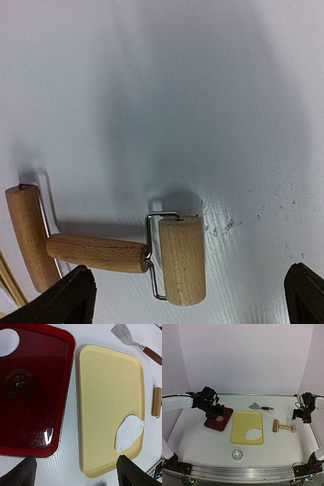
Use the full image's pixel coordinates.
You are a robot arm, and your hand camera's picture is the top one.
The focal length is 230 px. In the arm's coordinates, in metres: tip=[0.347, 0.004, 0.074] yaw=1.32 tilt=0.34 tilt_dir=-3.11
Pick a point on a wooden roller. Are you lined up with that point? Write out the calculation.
Wooden roller: at (103, 252)
Where the gripper would land: (204, 228)
Offset right in the picture ~ -0.074 m
Offset up in the picture ~ -0.023 m
Picture right, in the arm's axes = (cos(yaw), sin(yaw)) = (cos(1.32), sin(1.32)) = (0.248, 0.969)
Picture up, in the arm's axes = (-sin(yaw), cos(yaw)) = (-0.969, 0.248)
Move = offset right * picture right + offset up * picture up = -0.074 * (0.248, 0.969) + (-0.023) * (-0.969, 0.248) = (0.004, -0.077) m
Target = tip + move = (0.347, 0.004) + (0.004, -0.077) = (0.351, -0.073) m
Length of the move = sqrt(0.004**2 + (-0.077)**2) = 0.077 m
Lined up (within 0.02 m)? 0.077 >= 0.02, so no
